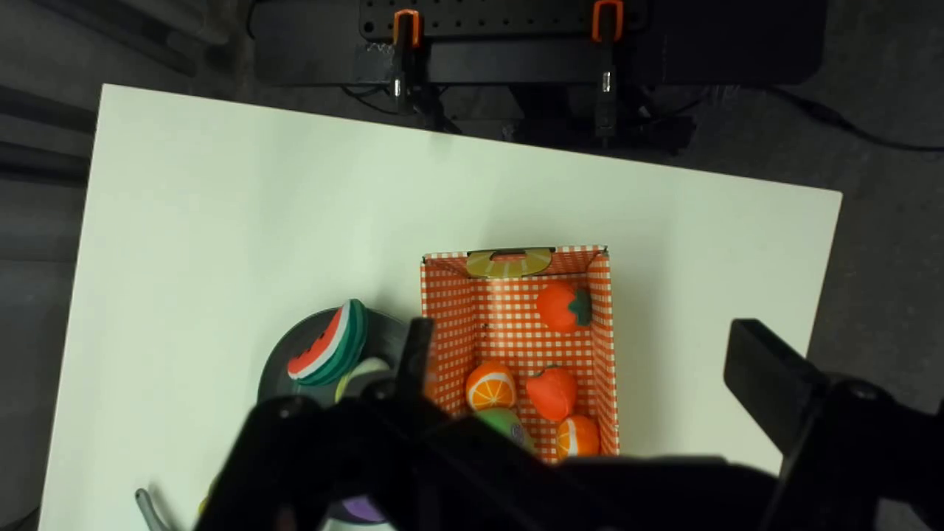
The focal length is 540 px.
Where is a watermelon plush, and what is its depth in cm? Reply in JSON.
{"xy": [326, 362], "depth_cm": 58.7}
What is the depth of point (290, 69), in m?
0.642
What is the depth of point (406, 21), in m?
0.574
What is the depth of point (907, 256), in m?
1.207
